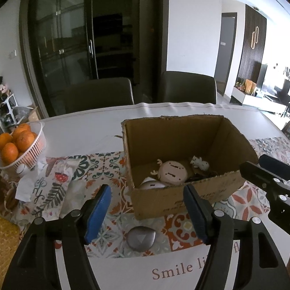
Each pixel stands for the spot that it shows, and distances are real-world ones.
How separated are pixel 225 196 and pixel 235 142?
12.3 cm

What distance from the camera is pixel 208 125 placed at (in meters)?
0.287

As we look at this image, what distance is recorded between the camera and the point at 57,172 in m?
0.279

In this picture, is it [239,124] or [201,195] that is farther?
[239,124]

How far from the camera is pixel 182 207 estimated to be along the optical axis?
230mm

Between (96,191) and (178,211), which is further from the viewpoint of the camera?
(96,191)

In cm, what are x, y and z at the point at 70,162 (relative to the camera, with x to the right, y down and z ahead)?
(-19.7, 4.3, 32.1)

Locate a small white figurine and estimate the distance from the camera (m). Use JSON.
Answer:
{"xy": [200, 163], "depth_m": 0.325}

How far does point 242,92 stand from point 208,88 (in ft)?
6.286

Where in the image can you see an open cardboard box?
[184, 201]

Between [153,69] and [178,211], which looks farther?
[153,69]

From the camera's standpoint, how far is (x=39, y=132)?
15.75 inches

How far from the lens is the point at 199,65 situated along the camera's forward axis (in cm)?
123.4

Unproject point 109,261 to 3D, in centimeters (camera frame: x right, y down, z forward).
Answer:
(-7.2, 22.6, 19.0)

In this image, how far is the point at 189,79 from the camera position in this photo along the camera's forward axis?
745mm

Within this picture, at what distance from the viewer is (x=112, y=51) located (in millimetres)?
1659

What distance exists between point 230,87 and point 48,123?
3072 millimetres

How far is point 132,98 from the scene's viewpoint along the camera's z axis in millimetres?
640

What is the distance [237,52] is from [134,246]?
3113 mm
